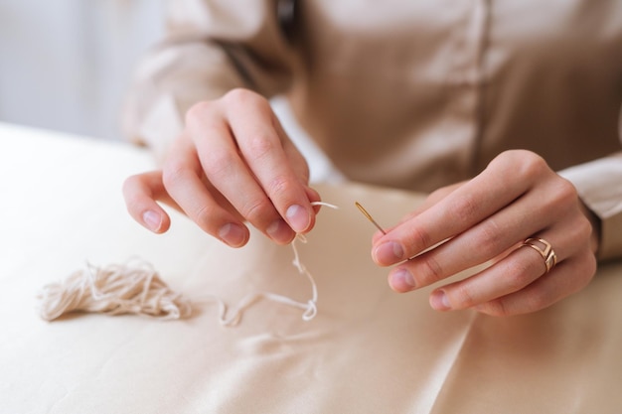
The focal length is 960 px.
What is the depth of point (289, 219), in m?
0.459
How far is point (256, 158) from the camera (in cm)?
47.5
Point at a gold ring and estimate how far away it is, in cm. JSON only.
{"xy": [543, 251], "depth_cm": 45.5}
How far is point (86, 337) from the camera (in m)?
0.477
